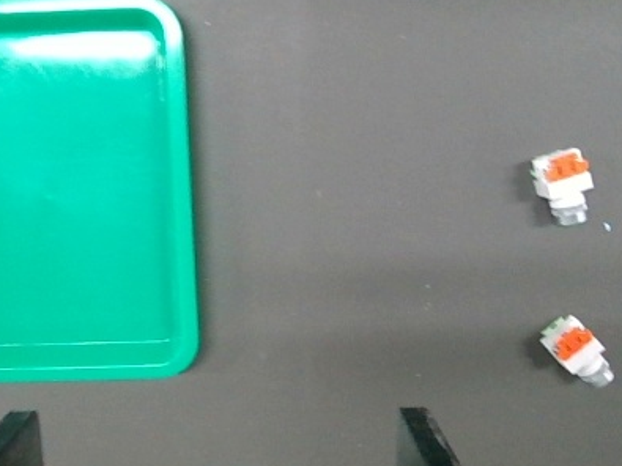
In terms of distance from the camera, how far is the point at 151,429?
58.2cm

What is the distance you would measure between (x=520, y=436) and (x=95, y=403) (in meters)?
0.411

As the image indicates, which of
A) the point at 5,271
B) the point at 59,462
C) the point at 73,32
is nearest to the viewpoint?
the point at 73,32

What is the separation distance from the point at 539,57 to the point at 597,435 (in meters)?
0.363

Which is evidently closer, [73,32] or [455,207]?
[73,32]

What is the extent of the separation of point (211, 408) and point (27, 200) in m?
0.259

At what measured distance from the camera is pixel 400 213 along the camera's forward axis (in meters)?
0.558

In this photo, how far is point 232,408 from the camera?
58.3 centimetres

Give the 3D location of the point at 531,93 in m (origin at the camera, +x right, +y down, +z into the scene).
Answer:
(0.191, -0.122, 0.546)

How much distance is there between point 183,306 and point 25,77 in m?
0.243

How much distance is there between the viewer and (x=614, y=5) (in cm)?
53.6

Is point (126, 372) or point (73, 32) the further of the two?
point (126, 372)

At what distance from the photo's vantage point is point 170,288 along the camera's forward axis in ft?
1.820

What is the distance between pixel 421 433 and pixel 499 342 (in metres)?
0.479

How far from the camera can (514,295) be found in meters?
0.581

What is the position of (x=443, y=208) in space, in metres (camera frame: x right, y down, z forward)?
(0.118, -0.022, 0.560)

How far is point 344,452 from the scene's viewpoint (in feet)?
1.966

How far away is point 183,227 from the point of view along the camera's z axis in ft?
1.702

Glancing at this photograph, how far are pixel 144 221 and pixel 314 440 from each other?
266 millimetres

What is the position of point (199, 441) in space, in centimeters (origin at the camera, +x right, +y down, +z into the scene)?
(-10.9, 20.2, 58.7)

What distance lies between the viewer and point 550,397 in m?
0.603

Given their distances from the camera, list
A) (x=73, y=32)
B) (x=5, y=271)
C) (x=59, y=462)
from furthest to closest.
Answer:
(x=59, y=462), (x=5, y=271), (x=73, y=32)
